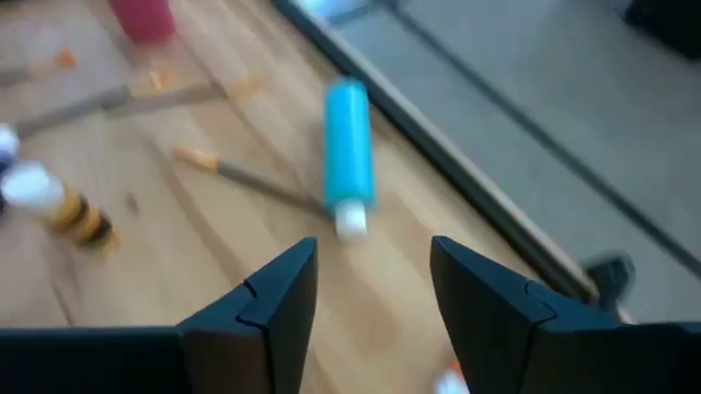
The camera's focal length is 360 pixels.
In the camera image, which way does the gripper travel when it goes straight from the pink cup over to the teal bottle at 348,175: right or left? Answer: Right.
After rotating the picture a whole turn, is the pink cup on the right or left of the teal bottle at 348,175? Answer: Left.
